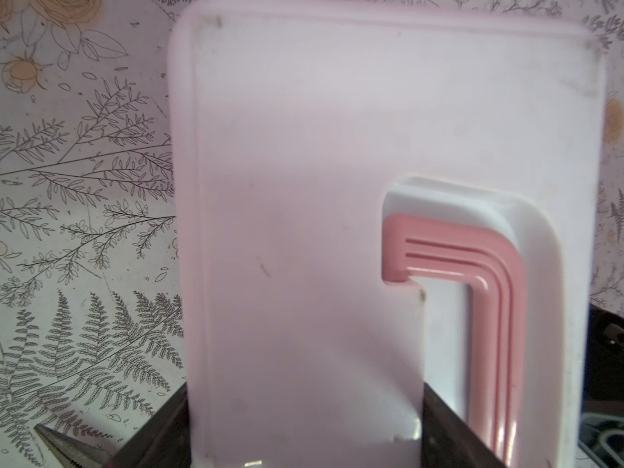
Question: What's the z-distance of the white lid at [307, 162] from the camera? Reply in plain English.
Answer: Close to 73 mm.

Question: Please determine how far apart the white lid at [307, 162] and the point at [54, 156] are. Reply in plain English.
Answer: 188 mm or so.

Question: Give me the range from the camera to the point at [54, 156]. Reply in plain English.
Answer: Maybe 164 mm.

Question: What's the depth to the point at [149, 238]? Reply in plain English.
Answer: The point at [149, 238] sits about 180 mm away.

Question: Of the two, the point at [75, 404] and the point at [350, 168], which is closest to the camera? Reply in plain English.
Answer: The point at [350, 168], it seems.

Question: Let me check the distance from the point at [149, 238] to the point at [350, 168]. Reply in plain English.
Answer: Roughly 164 mm.

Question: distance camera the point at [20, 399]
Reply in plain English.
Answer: Looks like 163 mm.

